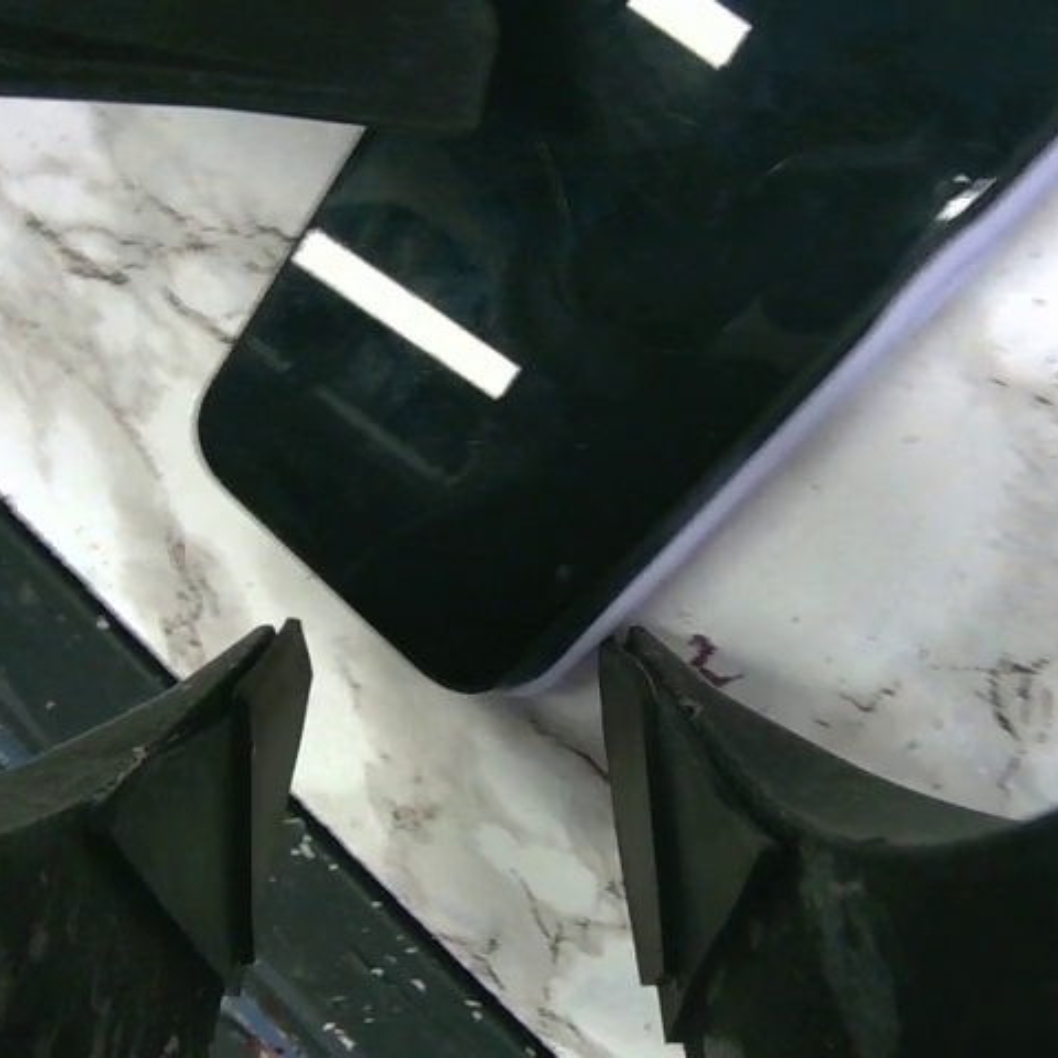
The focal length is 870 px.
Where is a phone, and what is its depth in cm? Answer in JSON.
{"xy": [545, 331], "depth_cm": 12.7}
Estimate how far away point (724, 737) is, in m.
0.093
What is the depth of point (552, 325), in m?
0.127
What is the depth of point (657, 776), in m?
0.101
